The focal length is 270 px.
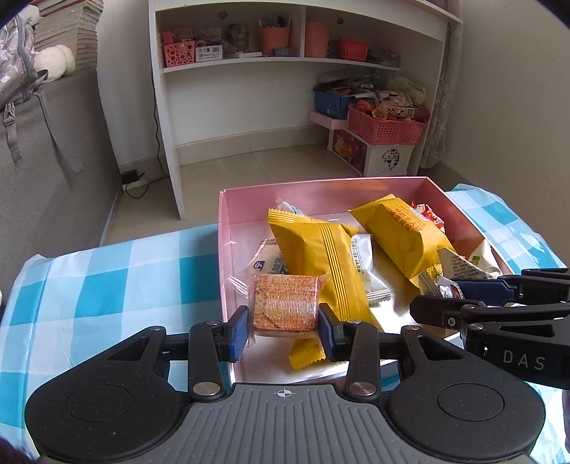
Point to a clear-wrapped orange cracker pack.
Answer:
(285, 303)

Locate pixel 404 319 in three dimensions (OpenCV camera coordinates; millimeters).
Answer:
(98, 60, 201)

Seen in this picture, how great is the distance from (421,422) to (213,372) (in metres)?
0.055

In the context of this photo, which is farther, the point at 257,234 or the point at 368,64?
the point at 368,64

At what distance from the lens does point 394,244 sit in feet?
0.747

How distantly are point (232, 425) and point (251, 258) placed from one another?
0.669 feet

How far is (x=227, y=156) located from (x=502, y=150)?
3.714 feet

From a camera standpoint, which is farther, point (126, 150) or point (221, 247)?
point (126, 150)

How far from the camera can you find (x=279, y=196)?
0.891 feet

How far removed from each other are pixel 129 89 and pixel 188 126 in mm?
307

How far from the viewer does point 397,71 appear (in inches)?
35.46

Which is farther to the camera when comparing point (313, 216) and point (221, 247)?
point (313, 216)

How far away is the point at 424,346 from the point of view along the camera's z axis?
81 millimetres

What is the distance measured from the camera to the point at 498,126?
65.6 centimetres

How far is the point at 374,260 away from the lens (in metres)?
0.247

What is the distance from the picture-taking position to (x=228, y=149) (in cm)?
109.9

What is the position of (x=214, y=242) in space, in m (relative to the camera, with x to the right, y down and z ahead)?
(-0.073, -0.005, 0.266)

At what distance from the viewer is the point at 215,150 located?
1078mm

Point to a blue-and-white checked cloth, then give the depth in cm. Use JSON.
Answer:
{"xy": [118, 282], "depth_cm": 21.9}
